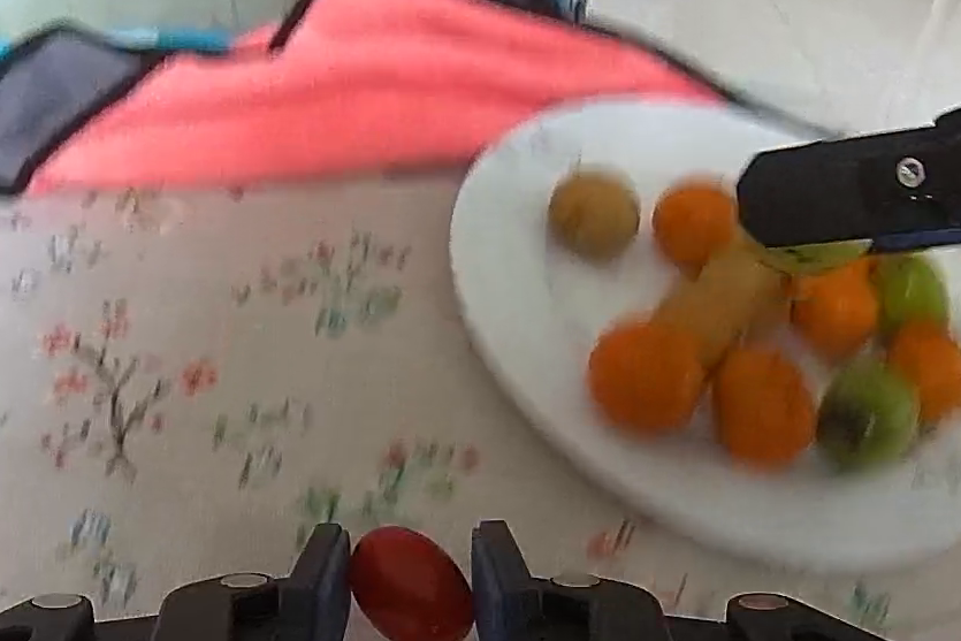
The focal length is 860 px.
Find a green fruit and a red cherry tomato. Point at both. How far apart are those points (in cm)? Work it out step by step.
Green fruit: pixel (867, 412), depth ≈ 20.8 cm
Red cherry tomato: pixel (406, 584), depth ≈ 13.6 cm
Gap across the image ≈ 12.3 cm
Depth gap = 20.8 - 13.6 = 7.2 cm
Straight-line distance = √(gap across the image² + depth gap²) = √(12.3² + 7.2²) = 14.3 cm
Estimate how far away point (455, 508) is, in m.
0.208
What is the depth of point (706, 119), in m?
0.322
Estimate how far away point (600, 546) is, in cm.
20.3
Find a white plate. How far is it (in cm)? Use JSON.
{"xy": [534, 307], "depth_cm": 24.6}
